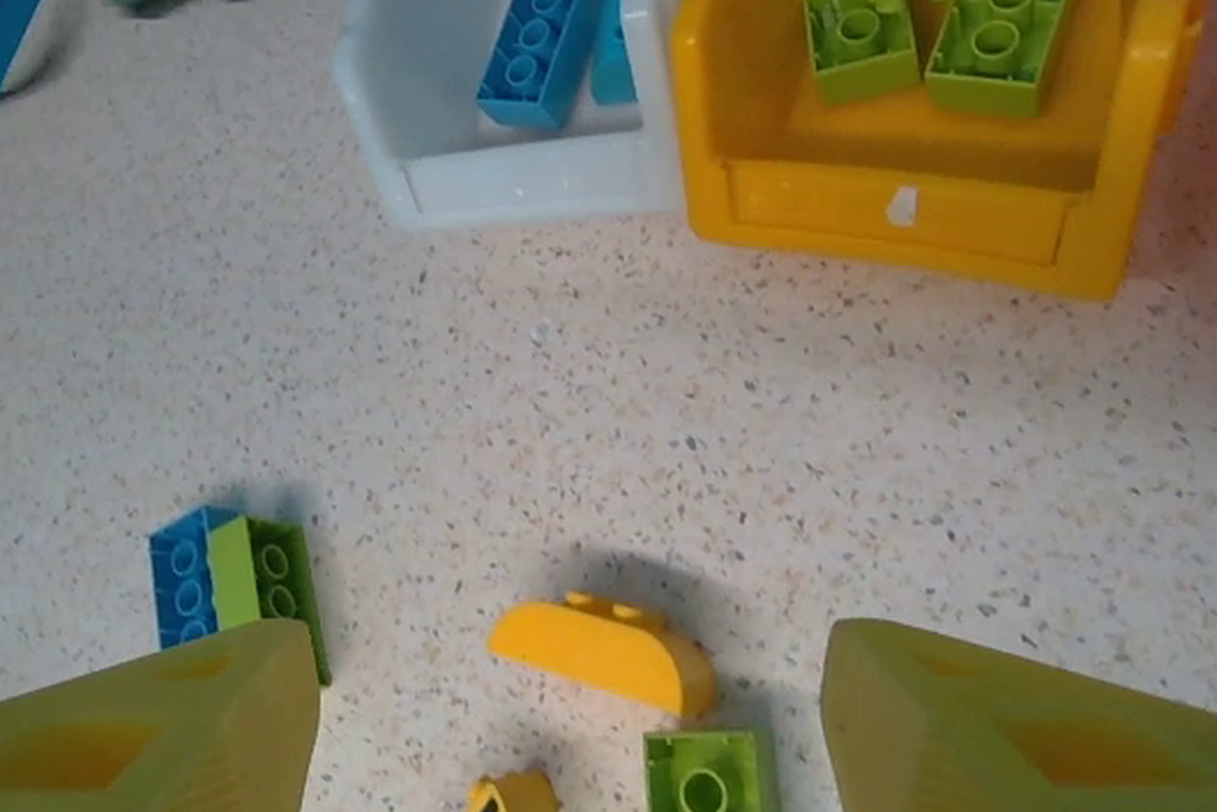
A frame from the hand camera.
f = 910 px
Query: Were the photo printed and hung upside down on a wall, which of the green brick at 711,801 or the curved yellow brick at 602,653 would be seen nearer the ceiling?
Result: the green brick
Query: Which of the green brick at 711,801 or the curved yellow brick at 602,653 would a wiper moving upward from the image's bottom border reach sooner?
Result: the green brick
